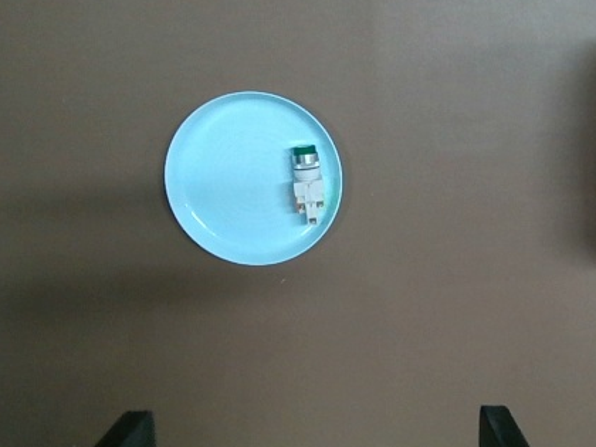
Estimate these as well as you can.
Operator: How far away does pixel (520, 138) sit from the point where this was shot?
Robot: From the viewpoint of this photo, pixel (520, 138) is 56.5 cm away.
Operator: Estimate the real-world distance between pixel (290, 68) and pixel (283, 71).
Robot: Measured point to point, pixel (290, 68) and pixel (283, 71) are 0.8 cm apart.
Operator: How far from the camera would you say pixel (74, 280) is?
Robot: The z-distance from the camera to pixel (74, 280) is 64.3 cm.
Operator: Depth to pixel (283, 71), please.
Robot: The depth of pixel (283, 71) is 56.6 cm.
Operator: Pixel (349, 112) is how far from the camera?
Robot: The estimated depth of pixel (349, 112) from the camera is 57.2 cm.
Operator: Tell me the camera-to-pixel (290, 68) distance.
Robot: The camera is separated from pixel (290, 68) by 56.5 cm.
